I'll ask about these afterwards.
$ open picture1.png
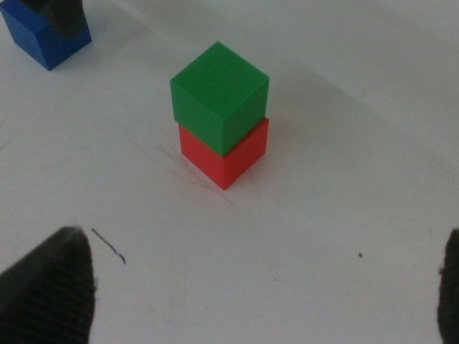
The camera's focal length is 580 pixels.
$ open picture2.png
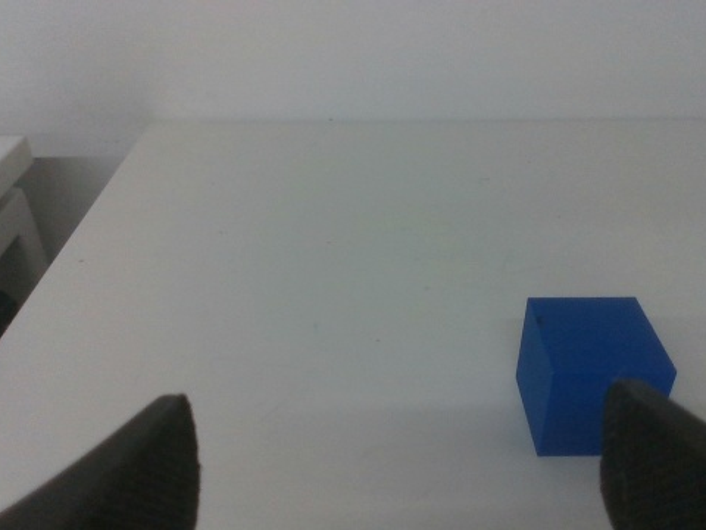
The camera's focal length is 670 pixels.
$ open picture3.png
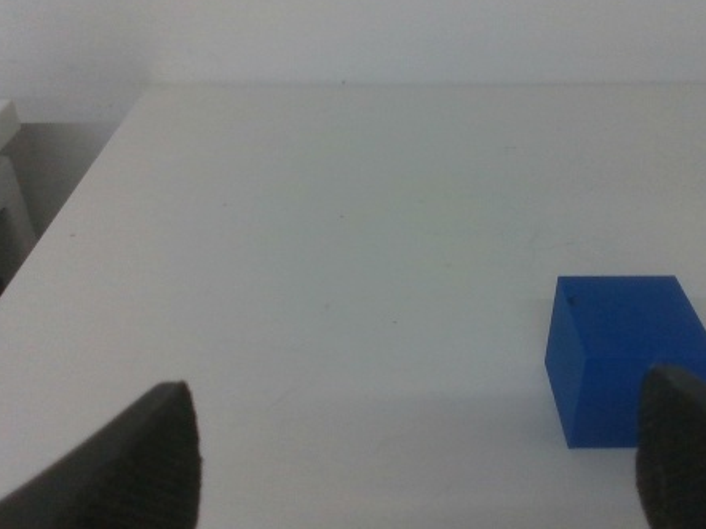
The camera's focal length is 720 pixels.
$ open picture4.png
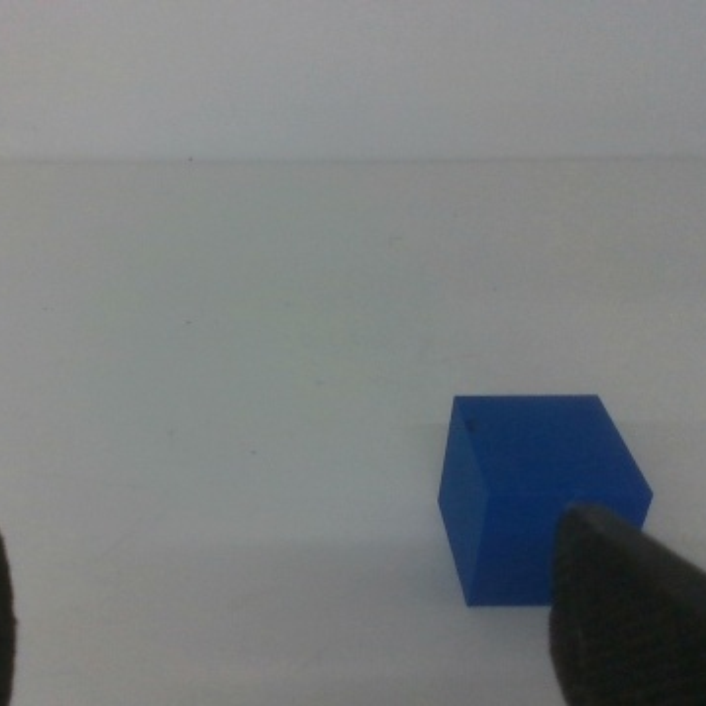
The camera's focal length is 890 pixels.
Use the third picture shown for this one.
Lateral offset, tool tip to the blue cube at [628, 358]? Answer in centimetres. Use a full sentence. Seen from the wrist camera, the blue cube at [628, 358] is offset from the fingertips by 8.0 cm right.
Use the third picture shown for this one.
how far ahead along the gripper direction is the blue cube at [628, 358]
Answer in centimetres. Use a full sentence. In the gripper's forward direction, the gap from the tips to the blue cube at [628, 358] measures 13.3 cm.
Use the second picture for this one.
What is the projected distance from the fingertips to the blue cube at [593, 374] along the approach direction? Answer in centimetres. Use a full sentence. Looking down the gripper's axis, the fingertips are behind the blue cube at [593, 374] by 13.3 cm.
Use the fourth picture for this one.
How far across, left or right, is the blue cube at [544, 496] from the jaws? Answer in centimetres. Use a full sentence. To line the gripper up with the blue cube at [544, 496], it needs to move 8.1 cm right.
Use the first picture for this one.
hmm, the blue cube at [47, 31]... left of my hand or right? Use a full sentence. The side of the gripper that the blue cube at [47, 31] is on is the left.
